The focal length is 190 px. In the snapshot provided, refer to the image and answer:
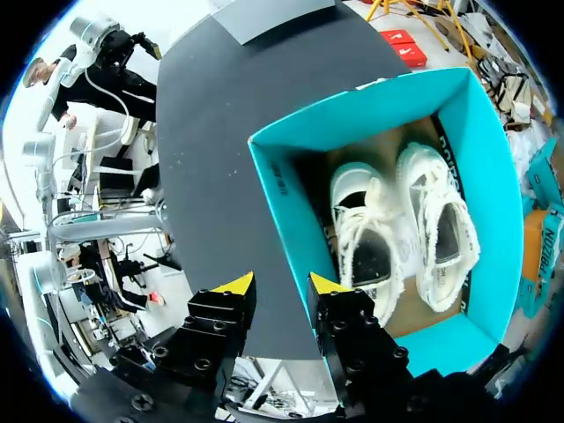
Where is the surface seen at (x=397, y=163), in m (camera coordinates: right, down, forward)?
(0.182, -0.071, 0.247)

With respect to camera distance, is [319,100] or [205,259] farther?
[205,259]

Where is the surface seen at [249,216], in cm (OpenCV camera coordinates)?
(-6.2, 1.5, 35.7)

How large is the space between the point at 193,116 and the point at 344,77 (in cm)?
37.2

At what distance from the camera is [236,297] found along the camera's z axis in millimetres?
88

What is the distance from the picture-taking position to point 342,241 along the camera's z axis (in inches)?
8.18

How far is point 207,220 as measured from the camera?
0.40m

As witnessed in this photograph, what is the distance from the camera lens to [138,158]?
5.735 feet

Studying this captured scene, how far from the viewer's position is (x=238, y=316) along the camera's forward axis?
0.251ft

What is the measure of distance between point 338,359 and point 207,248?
405 millimetres

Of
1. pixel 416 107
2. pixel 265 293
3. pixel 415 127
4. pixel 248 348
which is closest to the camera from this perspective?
pixel 416 107

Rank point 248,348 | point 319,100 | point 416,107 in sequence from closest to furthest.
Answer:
1. point 416,107
2. point 319,100
3. point 248,348

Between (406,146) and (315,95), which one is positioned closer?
(406,146)

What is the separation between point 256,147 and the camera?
0.593 feet

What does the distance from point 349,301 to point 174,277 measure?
2.01 metres

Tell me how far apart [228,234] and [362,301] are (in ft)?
1.10

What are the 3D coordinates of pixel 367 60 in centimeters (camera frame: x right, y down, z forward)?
(16.9, -29.4, 25.2)

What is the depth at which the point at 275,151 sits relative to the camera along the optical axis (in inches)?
8.62

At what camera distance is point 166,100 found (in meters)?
0.46

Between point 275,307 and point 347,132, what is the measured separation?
1.141ft

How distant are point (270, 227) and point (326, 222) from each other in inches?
4.08

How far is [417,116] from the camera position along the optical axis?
8.39 inches

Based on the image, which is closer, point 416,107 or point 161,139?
point 416,107
